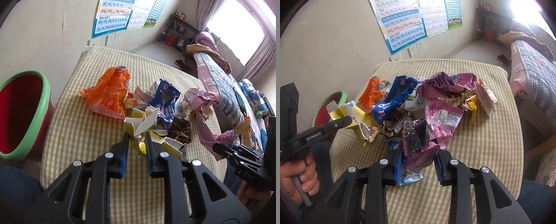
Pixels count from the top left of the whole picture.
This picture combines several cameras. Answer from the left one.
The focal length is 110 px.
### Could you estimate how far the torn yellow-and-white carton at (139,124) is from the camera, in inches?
4.7 inches

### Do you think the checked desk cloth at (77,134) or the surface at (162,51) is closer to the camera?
The checked desk cloth at (77,134)

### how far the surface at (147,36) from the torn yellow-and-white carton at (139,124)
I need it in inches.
61.9 inches

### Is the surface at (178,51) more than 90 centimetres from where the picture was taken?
Yes

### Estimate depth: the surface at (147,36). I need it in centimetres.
127.7 centimetres

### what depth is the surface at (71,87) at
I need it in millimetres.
216 millimetres

